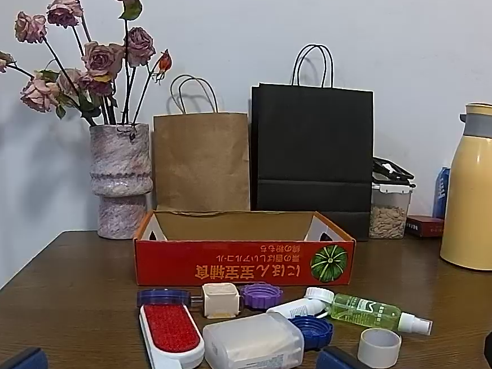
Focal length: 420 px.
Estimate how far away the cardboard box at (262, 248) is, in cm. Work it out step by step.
Actual size ≈ 32.5 cm
Opposite edges: (135, 248), (354, 249)
Size in pixels = √((354 - 135)² + (249 - 248)²) = 219 px
Distance = focal length × actual size / size in pixels = 420 × 32.5 / 219 = 62.3 cm
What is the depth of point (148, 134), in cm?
86.9
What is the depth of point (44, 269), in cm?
69.5
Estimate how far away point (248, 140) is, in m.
0.879
